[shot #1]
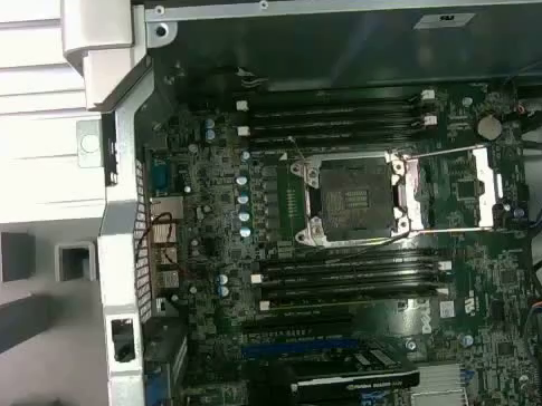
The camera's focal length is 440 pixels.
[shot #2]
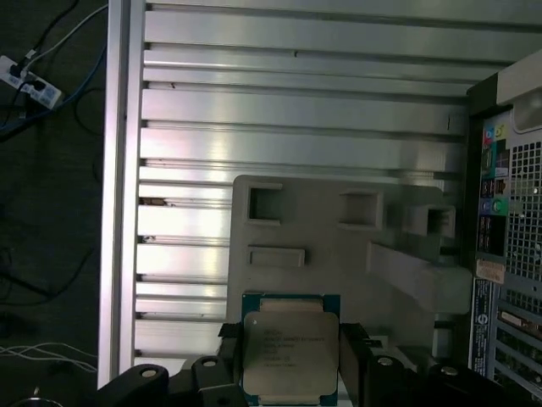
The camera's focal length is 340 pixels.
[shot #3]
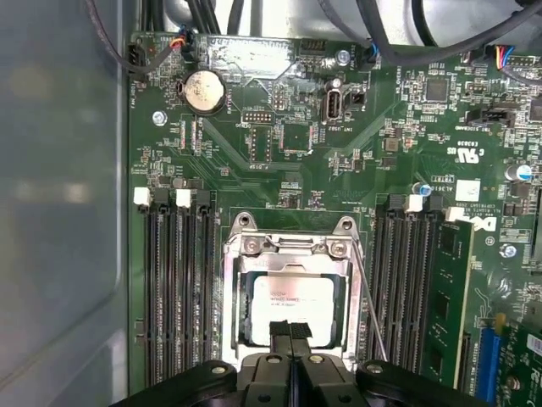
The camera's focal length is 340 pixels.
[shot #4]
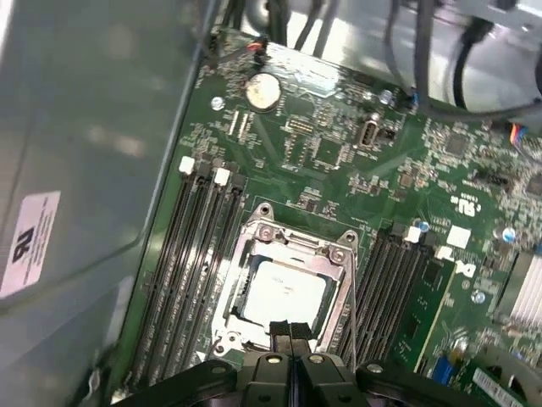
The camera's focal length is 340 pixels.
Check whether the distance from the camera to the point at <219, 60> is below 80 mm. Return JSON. {"answer": false}
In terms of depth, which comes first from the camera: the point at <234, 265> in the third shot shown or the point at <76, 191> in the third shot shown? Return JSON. {"answer": "point at <76, 191> in the third shot shown"}
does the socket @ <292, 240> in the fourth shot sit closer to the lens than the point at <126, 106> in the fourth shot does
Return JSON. {"answer": false}
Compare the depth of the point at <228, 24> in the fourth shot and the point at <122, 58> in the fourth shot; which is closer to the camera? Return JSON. {"answer": "point at <122, 58> in the fourth shot"}
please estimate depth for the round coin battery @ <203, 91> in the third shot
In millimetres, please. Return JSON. {"answer_mm": 172}
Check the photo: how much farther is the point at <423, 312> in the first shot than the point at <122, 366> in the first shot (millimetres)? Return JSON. {"answer_mm": 169}
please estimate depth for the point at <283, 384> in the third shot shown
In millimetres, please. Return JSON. {"answer_mm": 94}
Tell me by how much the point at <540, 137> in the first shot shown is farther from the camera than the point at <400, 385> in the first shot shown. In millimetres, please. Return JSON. {"answer_mm": 112}
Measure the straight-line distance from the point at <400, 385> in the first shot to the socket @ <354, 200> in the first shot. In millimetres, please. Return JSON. {"answer_mm": 143}
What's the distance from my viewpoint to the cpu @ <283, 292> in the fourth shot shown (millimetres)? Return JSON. {"answer_mm": 208}
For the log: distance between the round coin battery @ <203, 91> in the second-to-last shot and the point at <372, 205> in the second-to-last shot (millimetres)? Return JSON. {"answer_mm": 109}
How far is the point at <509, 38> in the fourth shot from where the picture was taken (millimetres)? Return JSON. {"answer_mm": 218}
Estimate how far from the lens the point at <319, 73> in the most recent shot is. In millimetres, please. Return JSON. {"answer_mm": 203}
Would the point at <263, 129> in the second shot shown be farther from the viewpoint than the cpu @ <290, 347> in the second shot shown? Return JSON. {"answer": true}
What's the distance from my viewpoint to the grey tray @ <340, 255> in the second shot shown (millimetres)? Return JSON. {"answer_mm": 343}
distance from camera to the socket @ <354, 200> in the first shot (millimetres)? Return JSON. {"answer_mm": 365}
